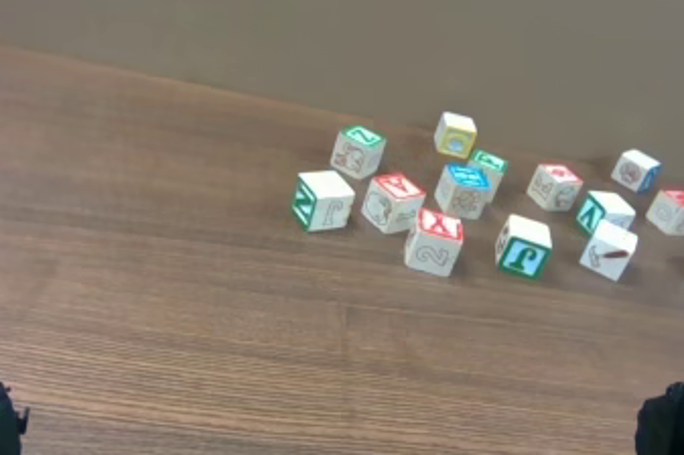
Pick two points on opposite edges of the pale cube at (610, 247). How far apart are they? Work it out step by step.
Real size ≈ 3.6 cm
Endpoints: (599, 271), (620, 227)
Apparent size = √((620 - 599)² + (271 - 227)²) = 49 px
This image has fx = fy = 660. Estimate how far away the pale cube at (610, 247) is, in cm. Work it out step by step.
Depth = focal length · real size / apparent size = 660 · 3.6 / 49 = 48.5 cm
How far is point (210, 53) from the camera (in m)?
0.585
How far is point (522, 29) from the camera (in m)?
0.587
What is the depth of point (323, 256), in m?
0.423
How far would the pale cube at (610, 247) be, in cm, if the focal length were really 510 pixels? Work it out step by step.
Depth = focal length · real size / apparent size = 510 · 3.6 / 49 = 37.5 cm
